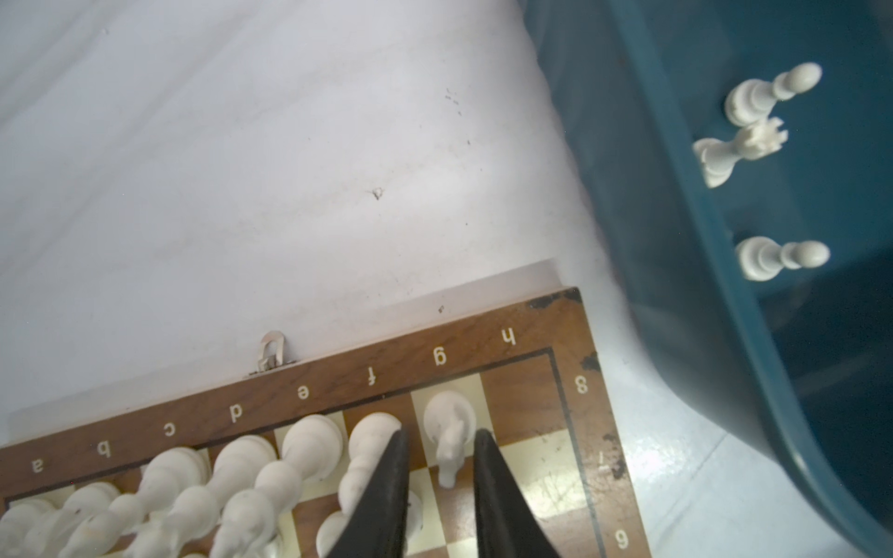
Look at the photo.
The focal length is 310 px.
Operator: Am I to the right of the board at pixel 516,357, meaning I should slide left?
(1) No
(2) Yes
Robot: (1) No
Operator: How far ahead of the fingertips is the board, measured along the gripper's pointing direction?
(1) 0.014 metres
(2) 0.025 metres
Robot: (2) 0.025 metres
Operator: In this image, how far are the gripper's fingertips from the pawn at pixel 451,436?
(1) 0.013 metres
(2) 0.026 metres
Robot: (1) 0.013 metres
